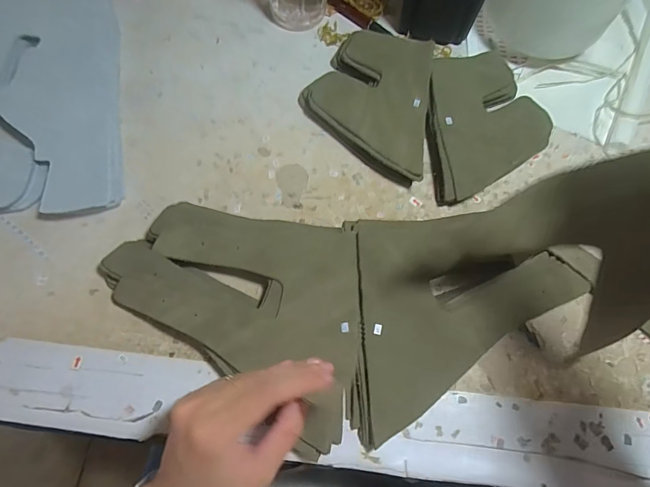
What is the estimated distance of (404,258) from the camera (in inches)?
12.96

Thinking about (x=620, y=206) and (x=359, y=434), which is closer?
(x=620, y=206)

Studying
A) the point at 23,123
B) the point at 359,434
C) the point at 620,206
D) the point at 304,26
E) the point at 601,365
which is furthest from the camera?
the point at 304,26

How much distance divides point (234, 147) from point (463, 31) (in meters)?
0.269

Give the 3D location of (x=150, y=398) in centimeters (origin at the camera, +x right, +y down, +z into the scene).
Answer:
(-12.7, 11.3, 29.6)

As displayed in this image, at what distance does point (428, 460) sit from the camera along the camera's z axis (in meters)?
0.294

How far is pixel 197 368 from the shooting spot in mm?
308

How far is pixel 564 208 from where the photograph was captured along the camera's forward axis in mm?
235

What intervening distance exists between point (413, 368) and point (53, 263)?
0.987 feet

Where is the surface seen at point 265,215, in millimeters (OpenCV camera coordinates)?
(-52, -25, 357)

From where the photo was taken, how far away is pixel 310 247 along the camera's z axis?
1.073ft

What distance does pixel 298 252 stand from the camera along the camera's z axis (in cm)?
32.5

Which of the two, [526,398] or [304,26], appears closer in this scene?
[526,398]

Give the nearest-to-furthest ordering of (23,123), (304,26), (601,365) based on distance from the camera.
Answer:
(601,365) → (23,123) → (304,26)

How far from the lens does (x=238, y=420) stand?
0.740 feet

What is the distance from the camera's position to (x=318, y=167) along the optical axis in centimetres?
37.8

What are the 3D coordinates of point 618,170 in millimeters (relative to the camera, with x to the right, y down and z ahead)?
(148, -37, 206)

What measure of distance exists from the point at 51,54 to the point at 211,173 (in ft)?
0.658

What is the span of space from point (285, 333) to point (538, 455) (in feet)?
0.667

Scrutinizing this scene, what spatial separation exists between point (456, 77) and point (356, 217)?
178mm

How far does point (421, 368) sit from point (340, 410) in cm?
6.8

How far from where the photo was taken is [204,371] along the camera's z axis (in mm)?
309

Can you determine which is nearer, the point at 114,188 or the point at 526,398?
the point at 526,398
